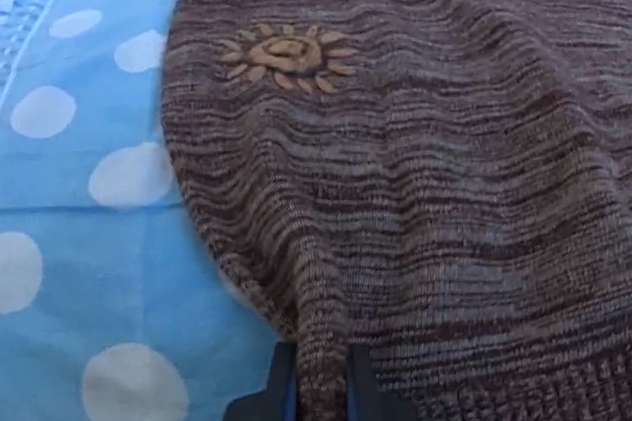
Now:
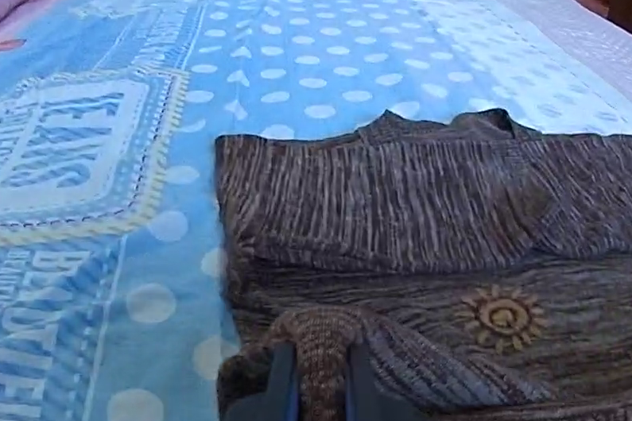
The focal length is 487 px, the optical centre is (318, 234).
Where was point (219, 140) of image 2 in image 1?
out of view
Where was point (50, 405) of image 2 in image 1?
out of view
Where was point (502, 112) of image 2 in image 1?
out of view
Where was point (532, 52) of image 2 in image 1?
out of view
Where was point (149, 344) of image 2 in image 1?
out of view
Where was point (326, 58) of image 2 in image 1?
out of view
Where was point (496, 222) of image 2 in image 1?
out of view
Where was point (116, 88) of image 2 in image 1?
out of view
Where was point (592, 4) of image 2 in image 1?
out of view
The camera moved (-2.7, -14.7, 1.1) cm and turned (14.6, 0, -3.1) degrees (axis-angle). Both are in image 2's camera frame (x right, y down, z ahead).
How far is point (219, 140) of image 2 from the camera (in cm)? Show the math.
Match in image 1: out of view, so can't triangulate
Estimated depth ≈ 39.9 cm
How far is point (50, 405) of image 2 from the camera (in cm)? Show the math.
Match in image 1: out of view, so can't triangulate
Estimated depth ≈ 21.4 cm
